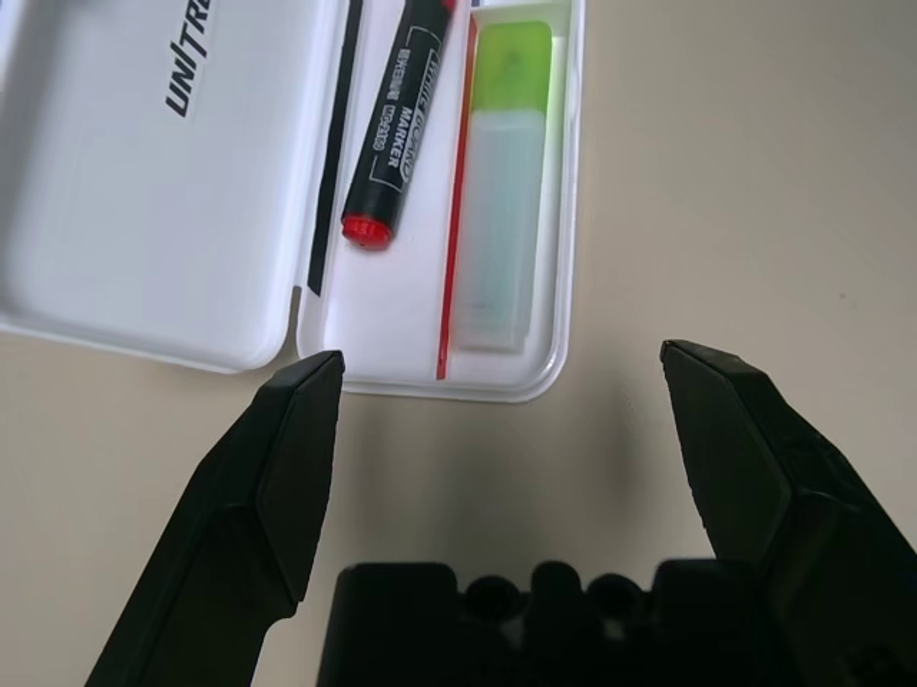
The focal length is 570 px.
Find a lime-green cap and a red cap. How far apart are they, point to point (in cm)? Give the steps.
Lime-green cap: at (513, 50), depth: about 19.3 cm
Red cap: at (370, 235), depth: about 18.8 cm
Gap across the image: about 8.1 cm
Depth gap = 19.3 - 18.8 = 0.5 cm
Distance = sqrt(gap across the image^2 + depth gap^2) = sqrt(8.1^2 + 0.5^2) = 8.1 cm
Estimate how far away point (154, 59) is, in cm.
16.1
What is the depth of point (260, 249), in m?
0.185
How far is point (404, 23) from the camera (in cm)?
20.2
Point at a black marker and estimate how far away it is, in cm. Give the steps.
Position in the image: (387, 163)
Edge pixels: (372, 113), (423, 128)
Apparent span = sqrt((423 - 372)^2 + (128 - 113)^2) = 53 px
True span: about 1.8 cm
Distance from the camera = focal length * true span / apparent span = 570 * 1.8 / 53 = 19.4 cm
